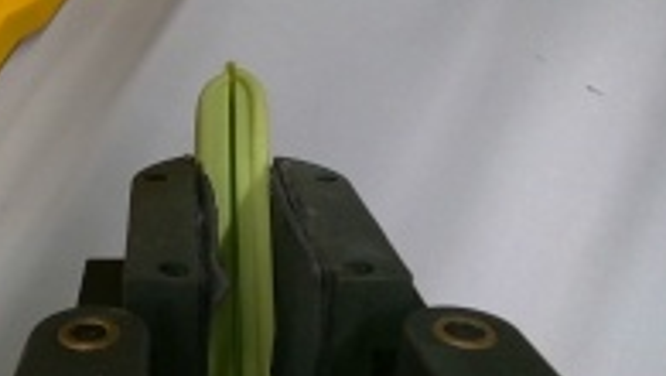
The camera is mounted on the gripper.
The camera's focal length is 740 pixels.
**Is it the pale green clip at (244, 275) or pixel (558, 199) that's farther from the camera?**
Farther: pixel (558, 199)

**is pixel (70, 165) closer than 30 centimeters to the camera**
yes

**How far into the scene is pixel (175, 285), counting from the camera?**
Roughly 7.6 centimeters from the viewpoint.

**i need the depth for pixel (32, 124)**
21.6 centimeters from the camera.

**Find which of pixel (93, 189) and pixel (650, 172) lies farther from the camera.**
Pixel (650, 172) is the more distant one.

